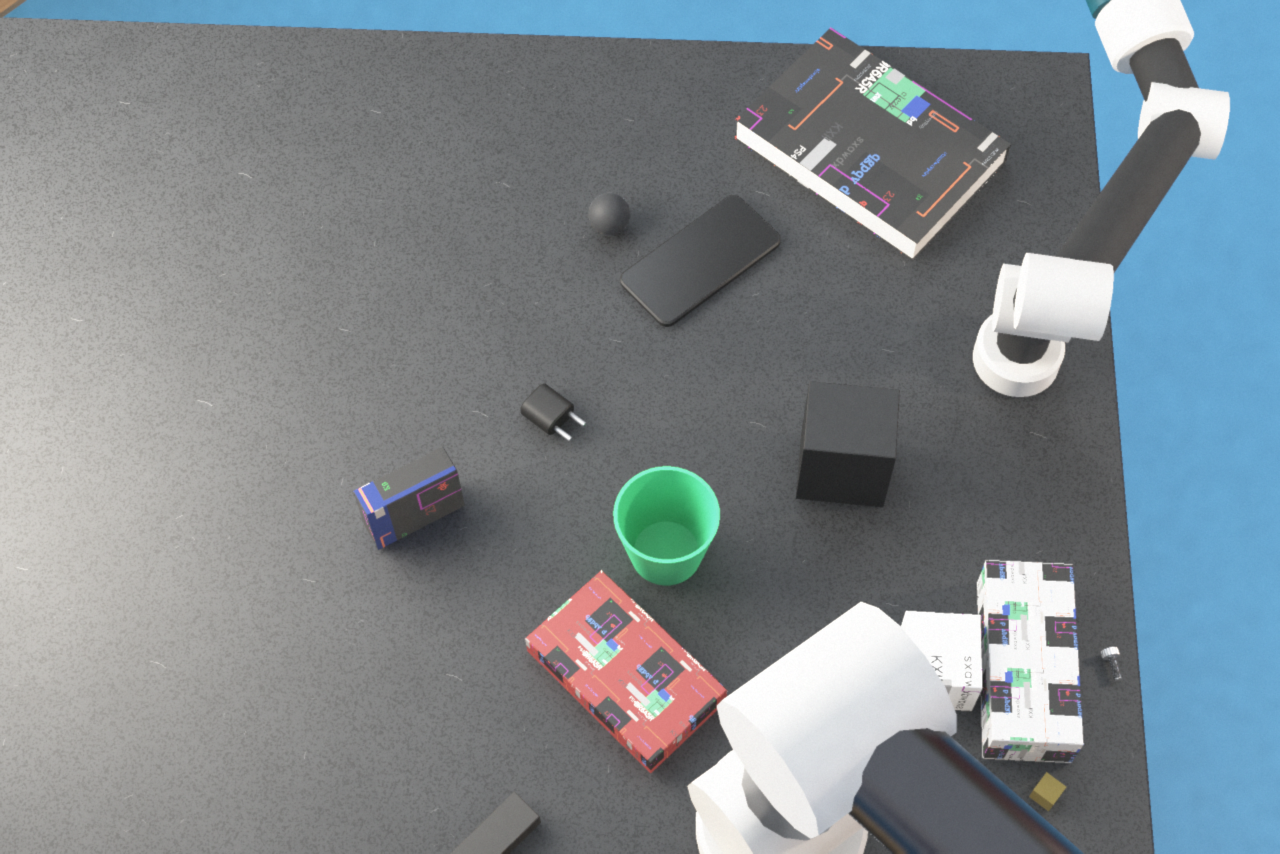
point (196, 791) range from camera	149 cm
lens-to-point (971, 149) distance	174 cm
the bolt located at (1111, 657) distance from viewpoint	153 cm
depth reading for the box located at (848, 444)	152 cm
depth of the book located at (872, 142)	175 cm
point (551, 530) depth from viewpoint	160 cm
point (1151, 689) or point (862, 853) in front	point (862, 853)
